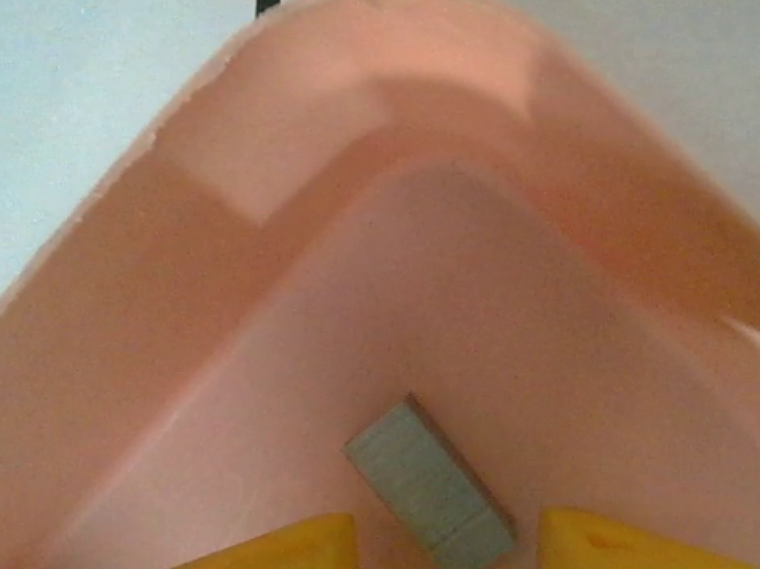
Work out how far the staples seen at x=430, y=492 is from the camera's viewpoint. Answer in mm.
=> 96 mm
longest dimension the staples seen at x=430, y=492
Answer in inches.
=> 1.1 in
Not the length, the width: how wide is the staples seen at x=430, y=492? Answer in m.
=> 0.013 m
